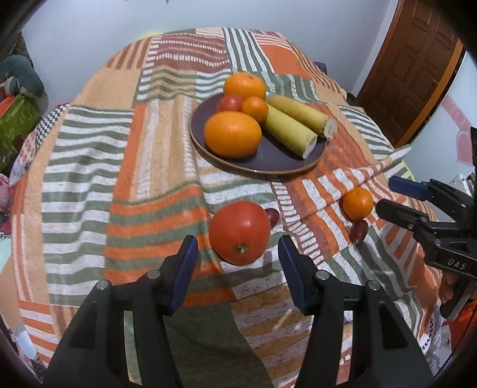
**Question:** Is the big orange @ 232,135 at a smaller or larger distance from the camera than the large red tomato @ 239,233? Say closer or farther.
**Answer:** farther

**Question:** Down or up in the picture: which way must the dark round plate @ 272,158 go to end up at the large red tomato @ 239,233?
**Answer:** down

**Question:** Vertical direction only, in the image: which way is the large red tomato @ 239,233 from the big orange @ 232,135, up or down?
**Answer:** down

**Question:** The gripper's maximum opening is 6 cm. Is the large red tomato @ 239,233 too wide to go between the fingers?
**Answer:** Nope.

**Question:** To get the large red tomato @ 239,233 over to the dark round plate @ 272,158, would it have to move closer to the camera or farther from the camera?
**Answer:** farther

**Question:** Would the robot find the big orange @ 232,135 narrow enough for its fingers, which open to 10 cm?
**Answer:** Yep.

